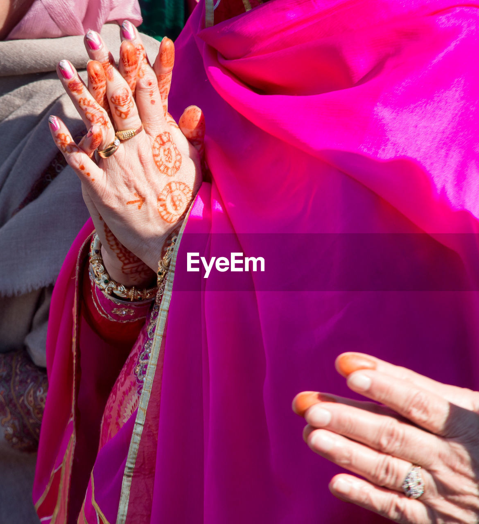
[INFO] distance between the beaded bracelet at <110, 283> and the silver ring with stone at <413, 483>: 0.304 m
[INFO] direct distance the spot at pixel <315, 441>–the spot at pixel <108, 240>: 0.267 m
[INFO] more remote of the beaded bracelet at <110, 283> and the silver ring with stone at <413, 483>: The beaded bracelet
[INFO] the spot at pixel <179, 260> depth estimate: 0.570 m
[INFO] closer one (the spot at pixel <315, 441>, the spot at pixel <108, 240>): The spot at pixel <315, 441>
